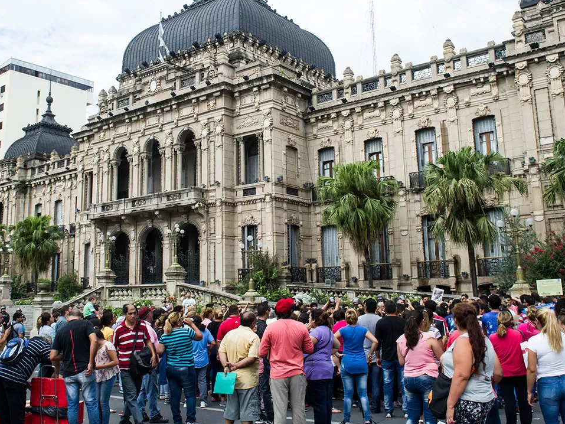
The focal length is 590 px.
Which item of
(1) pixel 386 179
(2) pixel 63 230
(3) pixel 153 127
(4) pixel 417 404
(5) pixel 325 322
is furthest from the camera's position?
(2) pixel 63 230

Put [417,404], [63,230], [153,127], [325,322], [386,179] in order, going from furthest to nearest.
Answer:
[63,230] → [153,127] → [386,179] → [325,322] → [417,404]

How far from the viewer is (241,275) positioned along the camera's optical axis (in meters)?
31.3

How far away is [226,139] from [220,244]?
6003 mm

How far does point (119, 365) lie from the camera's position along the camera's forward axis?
966cm

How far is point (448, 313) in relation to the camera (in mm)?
12706

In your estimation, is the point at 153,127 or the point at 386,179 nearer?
the point at 386,179

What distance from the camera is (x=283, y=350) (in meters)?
8.50

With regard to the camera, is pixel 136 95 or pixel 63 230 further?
pixel 63 230

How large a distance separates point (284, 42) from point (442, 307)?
3050cm

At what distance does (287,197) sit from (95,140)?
50.3 feet

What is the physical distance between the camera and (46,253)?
132ft

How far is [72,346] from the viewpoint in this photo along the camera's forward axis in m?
8.91

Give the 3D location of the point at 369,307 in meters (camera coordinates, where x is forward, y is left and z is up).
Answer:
(10.92, -1.61, -1.76)

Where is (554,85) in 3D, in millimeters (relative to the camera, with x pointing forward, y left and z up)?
(26400, -12002, 5588)

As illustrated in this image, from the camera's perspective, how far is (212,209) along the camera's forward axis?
3275 centimetres

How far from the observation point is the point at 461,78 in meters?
29.8

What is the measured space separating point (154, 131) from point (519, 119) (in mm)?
20632

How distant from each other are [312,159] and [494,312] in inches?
958

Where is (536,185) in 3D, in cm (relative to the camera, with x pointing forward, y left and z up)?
(2645, -1127, 119)

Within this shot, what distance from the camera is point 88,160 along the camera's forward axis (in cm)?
4013

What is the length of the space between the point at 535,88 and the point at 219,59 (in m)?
17.2

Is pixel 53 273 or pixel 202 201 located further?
pixel 53 273
